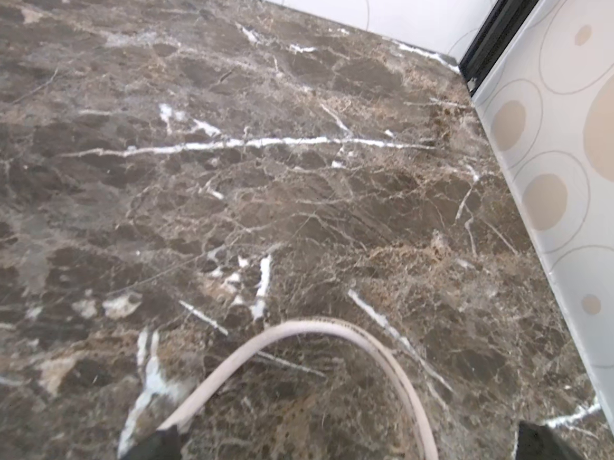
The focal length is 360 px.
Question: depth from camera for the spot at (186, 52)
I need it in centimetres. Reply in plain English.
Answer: The spot at (186, 52) is at a depth of 30.6 centimetres.

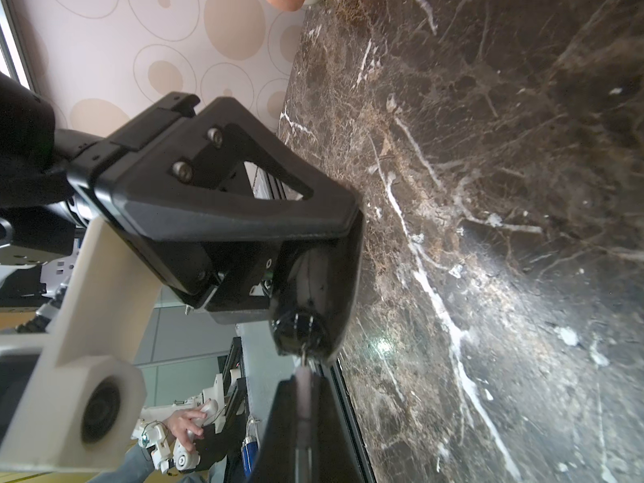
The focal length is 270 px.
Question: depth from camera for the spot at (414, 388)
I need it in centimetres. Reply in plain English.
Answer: The spot at (414, 388) is at a depth of 22.3 centimetres.

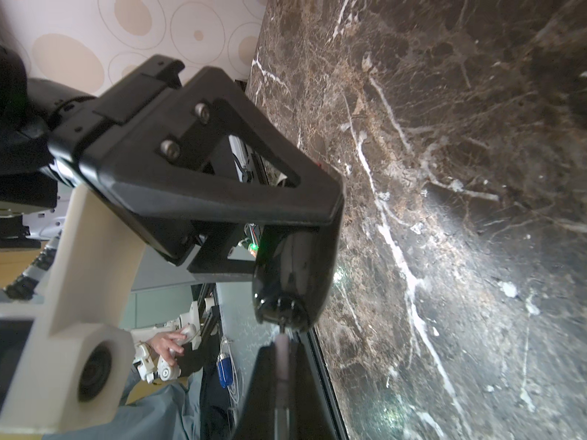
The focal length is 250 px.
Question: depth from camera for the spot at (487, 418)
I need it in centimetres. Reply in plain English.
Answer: The spot at (487, 418) is at a depth of 16.0 centimetres.

